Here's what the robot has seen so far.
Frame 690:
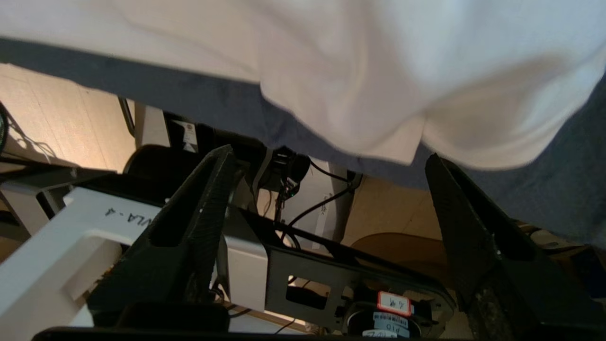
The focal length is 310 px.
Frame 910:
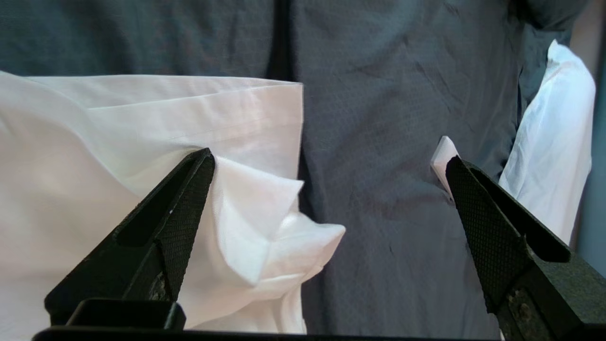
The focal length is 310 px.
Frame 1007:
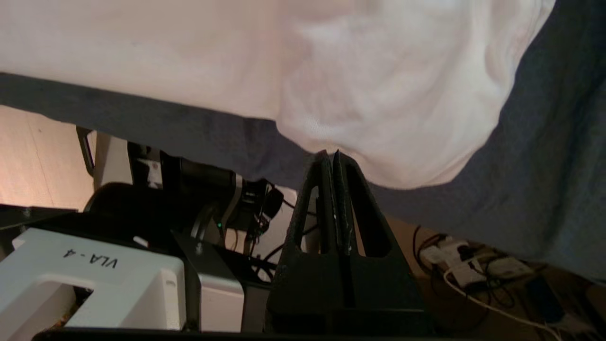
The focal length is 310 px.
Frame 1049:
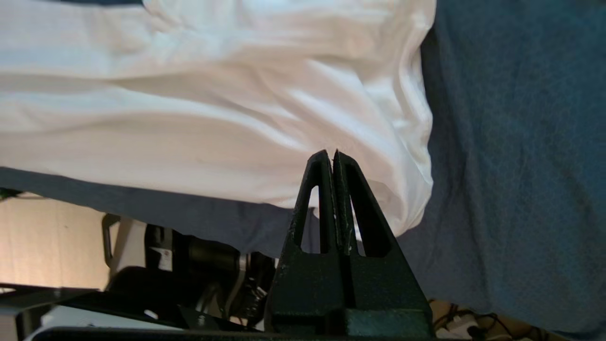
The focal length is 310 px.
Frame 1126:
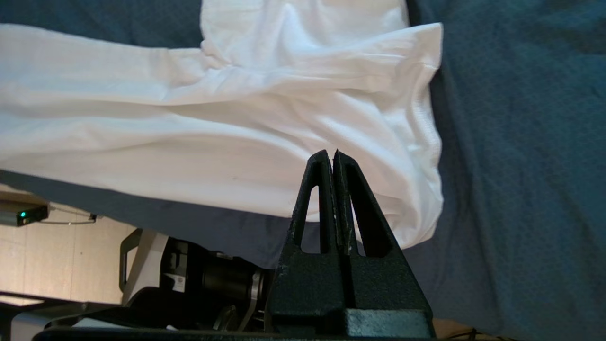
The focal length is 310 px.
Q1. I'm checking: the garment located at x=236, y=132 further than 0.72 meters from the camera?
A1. Nope

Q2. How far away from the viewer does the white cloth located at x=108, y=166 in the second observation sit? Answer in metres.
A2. It's roughly 0.142 meters from the lens.

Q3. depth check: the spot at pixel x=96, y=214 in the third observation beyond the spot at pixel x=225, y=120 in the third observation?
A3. Yep

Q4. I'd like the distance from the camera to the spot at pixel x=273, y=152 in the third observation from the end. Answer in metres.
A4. Roughly 0.249 meters.

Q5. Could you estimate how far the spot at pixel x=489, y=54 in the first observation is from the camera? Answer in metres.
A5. Somewhere near 0.124 meters.

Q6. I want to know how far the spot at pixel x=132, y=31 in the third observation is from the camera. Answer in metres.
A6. About 0.187 meters.

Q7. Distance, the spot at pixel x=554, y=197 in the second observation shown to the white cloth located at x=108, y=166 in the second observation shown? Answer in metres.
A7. It's about 0.777 meters.

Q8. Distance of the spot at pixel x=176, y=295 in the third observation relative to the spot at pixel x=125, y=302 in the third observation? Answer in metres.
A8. Best guess: 0.059 meters.

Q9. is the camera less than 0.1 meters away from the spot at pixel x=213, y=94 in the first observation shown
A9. Nope

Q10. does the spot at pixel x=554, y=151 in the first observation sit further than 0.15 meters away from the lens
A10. Yep

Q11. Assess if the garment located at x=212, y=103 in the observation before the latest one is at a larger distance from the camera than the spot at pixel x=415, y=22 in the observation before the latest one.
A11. Yep

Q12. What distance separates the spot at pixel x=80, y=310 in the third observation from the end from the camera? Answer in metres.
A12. Close to 0.315 meters.

